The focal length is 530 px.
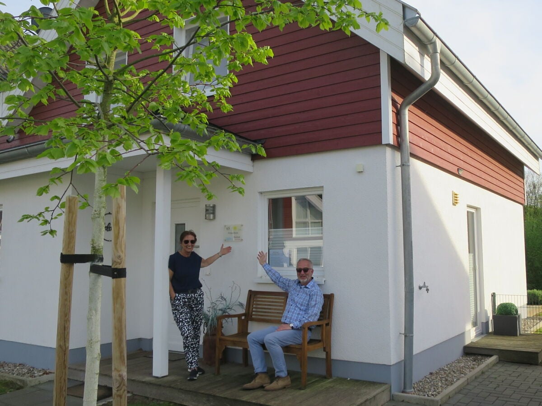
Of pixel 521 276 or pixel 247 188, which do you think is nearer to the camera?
pixel 247 188

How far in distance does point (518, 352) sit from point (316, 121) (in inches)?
176

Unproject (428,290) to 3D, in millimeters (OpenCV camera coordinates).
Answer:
(2033, 1132, 6805)

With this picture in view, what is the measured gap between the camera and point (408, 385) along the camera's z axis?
5.86 metres

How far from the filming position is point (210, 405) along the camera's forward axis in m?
5.29

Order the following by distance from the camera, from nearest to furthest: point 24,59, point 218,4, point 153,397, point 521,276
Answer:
point 24,59, point 218,4, point 153,397, point 521,276

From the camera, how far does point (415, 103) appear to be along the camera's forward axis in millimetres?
7055

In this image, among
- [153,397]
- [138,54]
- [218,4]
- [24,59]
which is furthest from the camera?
[138,54]

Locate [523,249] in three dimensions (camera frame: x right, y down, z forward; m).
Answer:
(6.10, 1.12, 12.77)

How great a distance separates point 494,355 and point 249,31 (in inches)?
234

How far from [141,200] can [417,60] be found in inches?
174

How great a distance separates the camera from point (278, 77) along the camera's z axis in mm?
7066

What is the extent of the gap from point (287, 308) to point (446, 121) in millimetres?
4119

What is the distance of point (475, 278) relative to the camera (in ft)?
30.4

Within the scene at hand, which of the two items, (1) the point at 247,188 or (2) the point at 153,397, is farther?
(1) the point at 247,188

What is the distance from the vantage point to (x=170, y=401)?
5594 millimetres

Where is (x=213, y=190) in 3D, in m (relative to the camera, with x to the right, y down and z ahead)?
(-0.80, -0.17, 7.30)

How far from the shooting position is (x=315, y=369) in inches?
243

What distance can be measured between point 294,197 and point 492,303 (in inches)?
198

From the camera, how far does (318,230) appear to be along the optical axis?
6.58 m

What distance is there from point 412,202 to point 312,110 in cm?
169

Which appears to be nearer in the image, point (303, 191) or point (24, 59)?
point (24, 59)

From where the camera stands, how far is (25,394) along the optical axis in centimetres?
627
